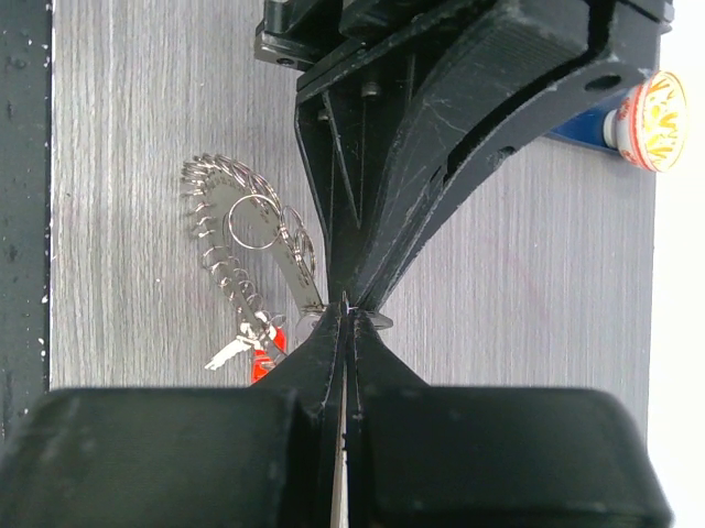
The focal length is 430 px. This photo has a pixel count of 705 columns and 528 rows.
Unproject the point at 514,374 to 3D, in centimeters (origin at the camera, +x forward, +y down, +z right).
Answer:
(45.2, 11.7, 16.9)

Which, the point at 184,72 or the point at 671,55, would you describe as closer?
the point at 184,72

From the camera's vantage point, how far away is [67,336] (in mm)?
249

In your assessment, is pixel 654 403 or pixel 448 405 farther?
pixel 654 403

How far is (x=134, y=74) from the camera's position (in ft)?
0.861

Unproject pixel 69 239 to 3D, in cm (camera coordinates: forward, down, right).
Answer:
(24.8, -1.4, -16.5)

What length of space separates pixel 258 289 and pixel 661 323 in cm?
59.1

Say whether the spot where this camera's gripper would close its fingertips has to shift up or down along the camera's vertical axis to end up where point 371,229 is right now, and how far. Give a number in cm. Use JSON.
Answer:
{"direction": "up", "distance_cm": 2.9}

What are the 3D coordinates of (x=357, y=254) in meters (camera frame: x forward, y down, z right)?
(0.149, -0.003, 0.001)

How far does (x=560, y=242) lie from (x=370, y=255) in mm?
413

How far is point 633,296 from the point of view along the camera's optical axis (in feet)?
1.870

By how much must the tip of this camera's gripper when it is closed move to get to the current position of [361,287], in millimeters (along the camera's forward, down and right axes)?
(1, -10, 5)

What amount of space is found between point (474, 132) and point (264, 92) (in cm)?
22.9

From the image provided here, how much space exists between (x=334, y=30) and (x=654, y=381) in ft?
2.250

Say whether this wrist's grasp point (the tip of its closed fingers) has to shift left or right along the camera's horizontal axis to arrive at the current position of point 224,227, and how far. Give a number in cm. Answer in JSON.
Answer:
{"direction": "left", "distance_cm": 8.5}

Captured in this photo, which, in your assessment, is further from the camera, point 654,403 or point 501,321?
point 654,403

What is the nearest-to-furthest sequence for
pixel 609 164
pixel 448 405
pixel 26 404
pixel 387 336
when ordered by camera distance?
pixel 448 405, pixel 26 404, pixel 387 336, pixel 609 164

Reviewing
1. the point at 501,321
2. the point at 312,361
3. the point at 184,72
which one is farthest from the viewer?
the point at 501,321

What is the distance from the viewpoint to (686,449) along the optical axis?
0.586m

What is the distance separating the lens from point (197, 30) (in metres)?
0.280

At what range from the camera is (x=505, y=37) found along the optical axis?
0.263 feet

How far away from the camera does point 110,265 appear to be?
25.9 cm

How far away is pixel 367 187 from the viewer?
0.461ft

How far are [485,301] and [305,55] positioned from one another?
0.337 m

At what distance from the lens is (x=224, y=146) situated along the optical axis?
0.291 meters

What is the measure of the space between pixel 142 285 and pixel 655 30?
273 millimetres

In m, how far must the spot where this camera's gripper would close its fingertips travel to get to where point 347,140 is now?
0.059
